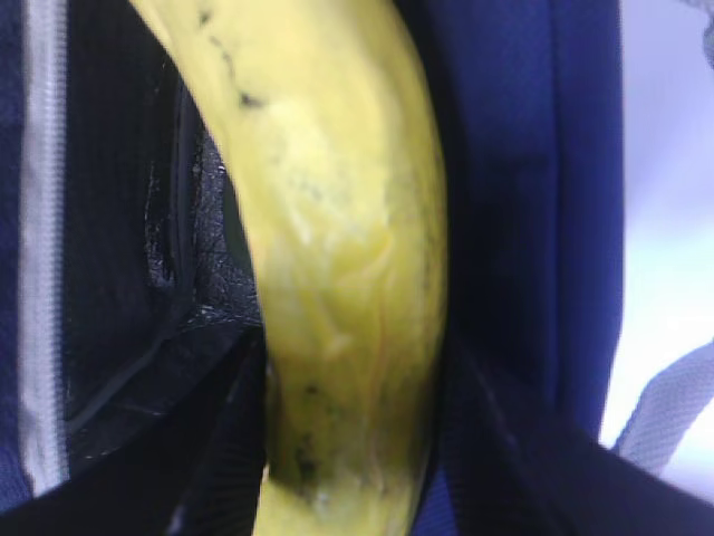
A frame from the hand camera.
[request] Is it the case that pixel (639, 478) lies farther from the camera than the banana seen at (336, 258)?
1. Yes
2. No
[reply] 2.
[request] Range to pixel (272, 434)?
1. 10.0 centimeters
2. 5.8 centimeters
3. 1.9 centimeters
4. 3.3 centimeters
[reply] 1.
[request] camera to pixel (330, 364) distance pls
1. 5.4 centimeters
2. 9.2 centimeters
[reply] 2.
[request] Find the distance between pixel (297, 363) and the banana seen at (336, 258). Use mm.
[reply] 20 millimeters
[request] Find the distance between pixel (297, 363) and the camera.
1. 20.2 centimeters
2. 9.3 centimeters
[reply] 2.
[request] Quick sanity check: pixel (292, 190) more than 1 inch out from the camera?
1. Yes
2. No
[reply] 1.
